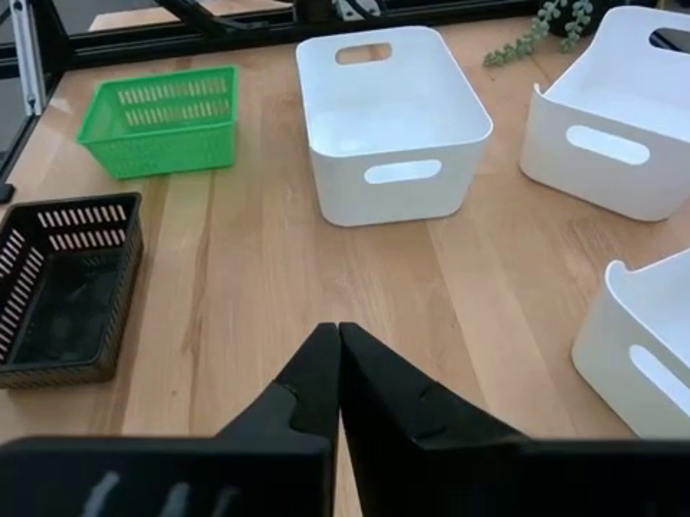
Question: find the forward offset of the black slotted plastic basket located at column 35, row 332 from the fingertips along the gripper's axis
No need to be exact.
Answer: 8 in

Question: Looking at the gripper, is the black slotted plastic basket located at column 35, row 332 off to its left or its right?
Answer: left

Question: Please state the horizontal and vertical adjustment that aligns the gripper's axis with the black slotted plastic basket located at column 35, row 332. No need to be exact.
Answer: left: 8 in, then down: 5 in

